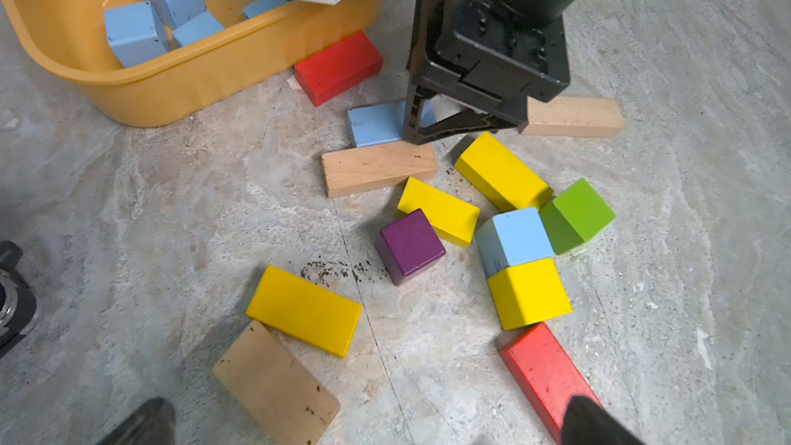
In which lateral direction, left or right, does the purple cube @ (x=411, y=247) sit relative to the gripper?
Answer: right
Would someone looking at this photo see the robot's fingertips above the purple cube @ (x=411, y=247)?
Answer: no
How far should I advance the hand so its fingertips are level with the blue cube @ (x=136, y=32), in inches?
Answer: approx. 8.3 inches
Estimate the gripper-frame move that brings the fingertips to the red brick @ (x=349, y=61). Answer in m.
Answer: left 0.014 meters / up 0.036 meters / forward 0.234 meters
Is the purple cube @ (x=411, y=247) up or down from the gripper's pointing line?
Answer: down
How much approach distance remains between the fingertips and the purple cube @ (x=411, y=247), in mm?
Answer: approx. 122 millimeters
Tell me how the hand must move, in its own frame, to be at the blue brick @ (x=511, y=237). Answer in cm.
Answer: right 8.5 centimeters / down 4.0 centimeters / forward 13.0 centimeters
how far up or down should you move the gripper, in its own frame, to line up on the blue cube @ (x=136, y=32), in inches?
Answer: up 2.3 inches
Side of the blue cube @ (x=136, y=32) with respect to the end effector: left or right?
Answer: left
